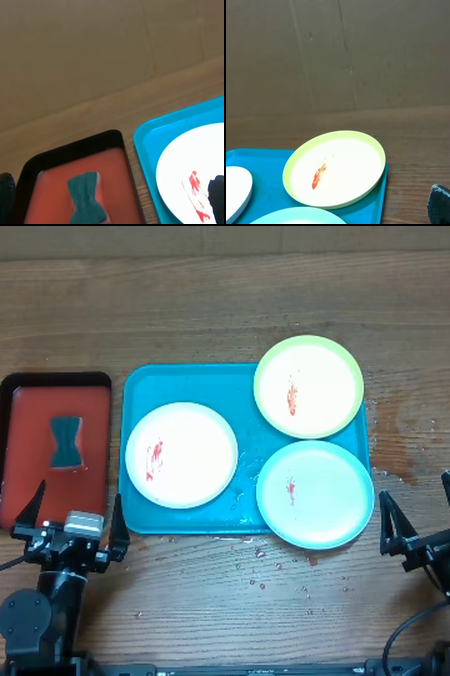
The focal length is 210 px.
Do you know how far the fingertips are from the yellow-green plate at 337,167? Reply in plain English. Straight-line range from the fingertips to the yellow-green plate at 337,167: 0.309 m.
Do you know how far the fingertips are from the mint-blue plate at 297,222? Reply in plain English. Straight-line range from the fingertips to the mint-blue plate at 297,222: 0.241 m.
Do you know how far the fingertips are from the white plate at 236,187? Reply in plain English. Straight-line range from the fingertips to the white plate at 236,187: 0.373 m.
